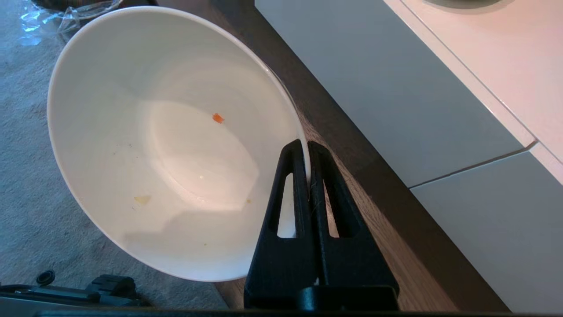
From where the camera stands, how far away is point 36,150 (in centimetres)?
70.9

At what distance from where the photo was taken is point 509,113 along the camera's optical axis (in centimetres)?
34.0

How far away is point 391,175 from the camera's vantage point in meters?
0.72

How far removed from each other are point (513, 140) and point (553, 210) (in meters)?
0.10

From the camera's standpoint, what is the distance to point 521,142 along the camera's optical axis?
0.33 metres

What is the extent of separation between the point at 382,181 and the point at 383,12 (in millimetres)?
434

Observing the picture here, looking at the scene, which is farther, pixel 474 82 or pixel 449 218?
pixel 449 218

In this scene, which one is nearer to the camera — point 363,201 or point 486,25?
point 486,25

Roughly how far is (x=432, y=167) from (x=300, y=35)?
14.95 inches

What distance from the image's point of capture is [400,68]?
41.8 cm

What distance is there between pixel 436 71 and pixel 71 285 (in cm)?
82.3

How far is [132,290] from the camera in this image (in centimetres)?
59.0

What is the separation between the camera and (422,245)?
2.205 feet

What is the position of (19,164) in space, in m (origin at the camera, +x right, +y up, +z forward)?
(-0.645, -0.011, 0.698)

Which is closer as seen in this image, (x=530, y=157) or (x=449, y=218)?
(x=530, y=157)

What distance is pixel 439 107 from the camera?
39.9cm

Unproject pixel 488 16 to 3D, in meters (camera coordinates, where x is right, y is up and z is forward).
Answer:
(0.277, 0.192, 0.370)

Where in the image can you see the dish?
[171, 145]
